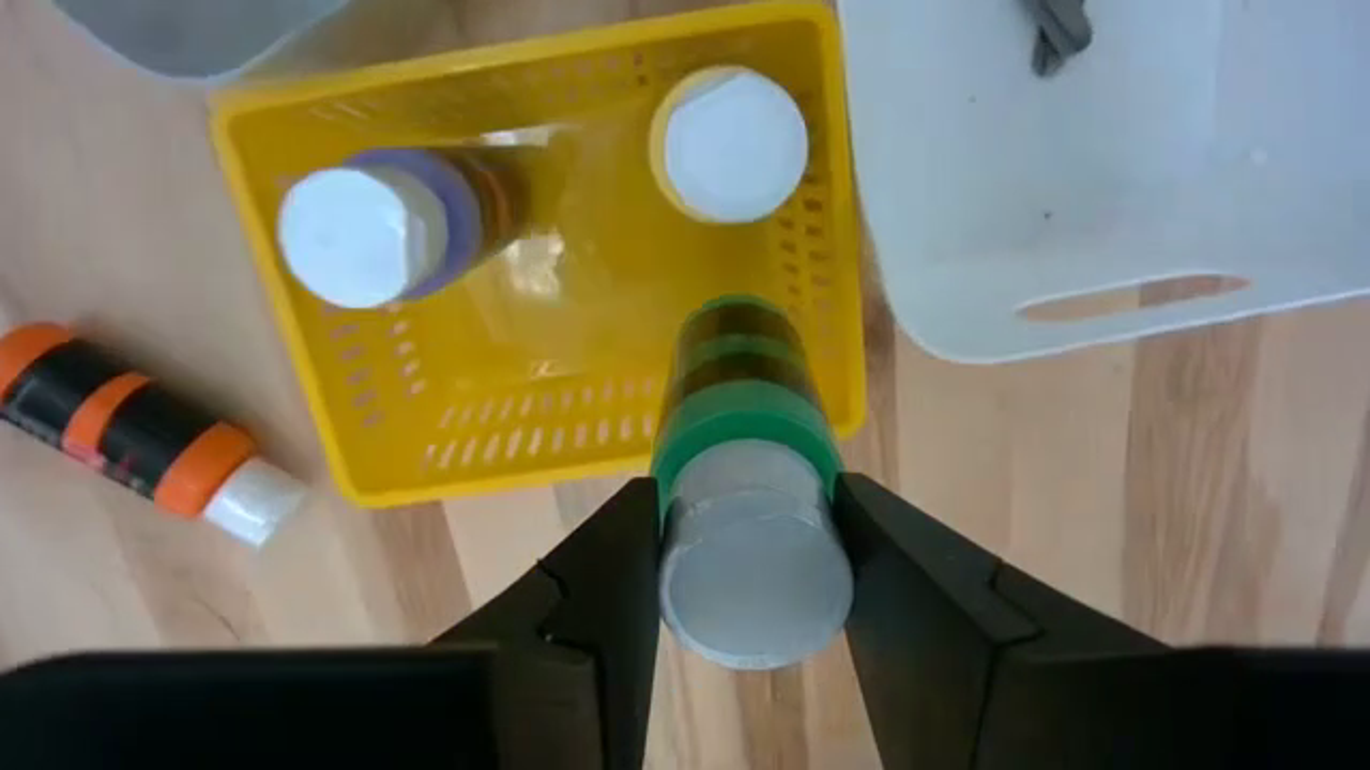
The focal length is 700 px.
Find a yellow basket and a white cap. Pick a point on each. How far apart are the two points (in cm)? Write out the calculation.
Yellow basket: pixel (482, 386), depth ≈ 24.8 cm
White cap: pixel (364, 214), depth ≈ 13.1 cm
Offset across the image ≈ 3.4 cm
Depth offset = 24.8 − 13.1 = 11.7 cm
Distance = √(offset across the image² + depth offset²) = √(3.4² + 11.7²) = 12.2 cm
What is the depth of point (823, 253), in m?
0.188
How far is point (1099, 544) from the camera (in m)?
0.278
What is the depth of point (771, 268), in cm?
23.1
